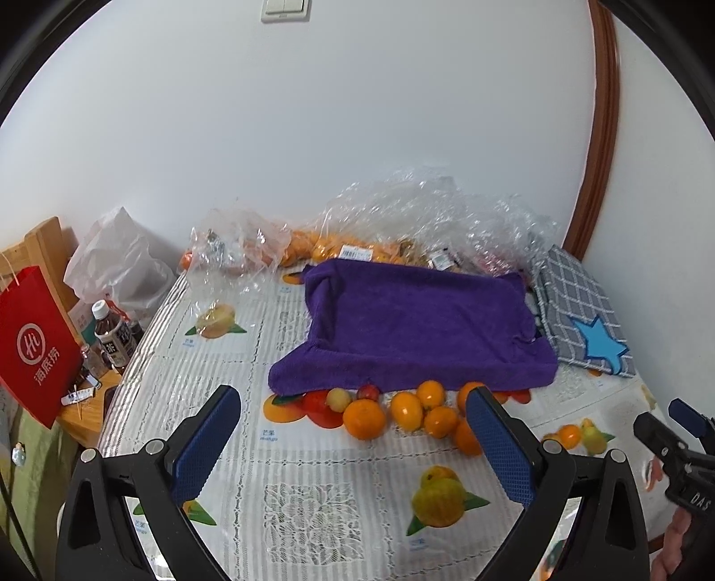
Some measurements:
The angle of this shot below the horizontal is 35°.
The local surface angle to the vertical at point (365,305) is 89°.
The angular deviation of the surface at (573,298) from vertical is 70°.
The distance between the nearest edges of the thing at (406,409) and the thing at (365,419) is 1.3cm.
